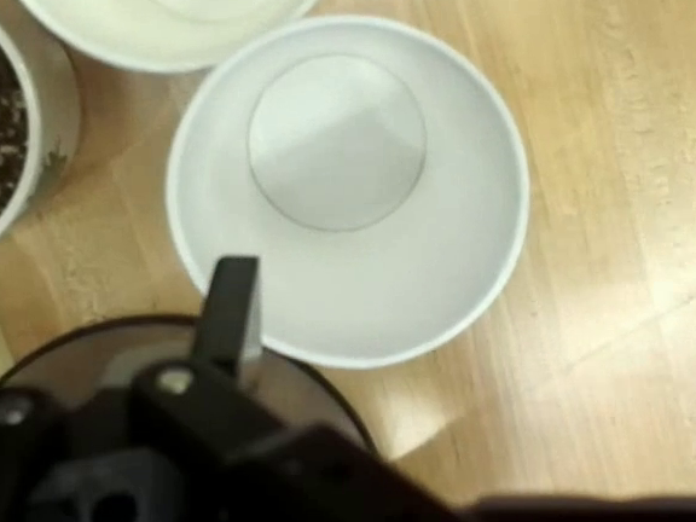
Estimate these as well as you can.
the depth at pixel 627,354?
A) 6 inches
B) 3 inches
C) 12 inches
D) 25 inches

C

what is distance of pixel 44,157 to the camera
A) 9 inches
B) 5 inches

A

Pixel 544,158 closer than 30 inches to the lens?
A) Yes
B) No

A

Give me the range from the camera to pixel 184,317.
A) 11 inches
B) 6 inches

A

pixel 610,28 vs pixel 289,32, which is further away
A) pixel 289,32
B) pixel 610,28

B

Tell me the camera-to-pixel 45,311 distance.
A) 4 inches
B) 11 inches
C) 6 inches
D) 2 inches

B

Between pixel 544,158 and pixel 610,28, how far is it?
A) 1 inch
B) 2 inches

B

